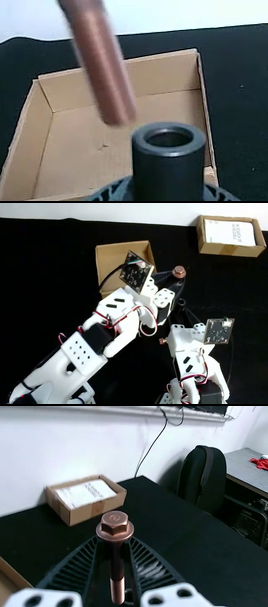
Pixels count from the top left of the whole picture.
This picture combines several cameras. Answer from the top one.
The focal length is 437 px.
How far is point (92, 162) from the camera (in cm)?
36.8
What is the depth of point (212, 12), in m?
0.485
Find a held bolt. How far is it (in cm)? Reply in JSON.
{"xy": [93, 37], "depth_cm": 9.2}
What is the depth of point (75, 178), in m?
0.358
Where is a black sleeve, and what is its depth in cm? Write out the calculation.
Pixel: (168, 167)
Edge pixels: (134, 195), (202, 195)
Size in the image = 202 - 134 = 68 px
Real size: about 1.8 cm
Distance = focal length * real size / size in the image = 437 * 1.8 / 68 = 11.6 cm
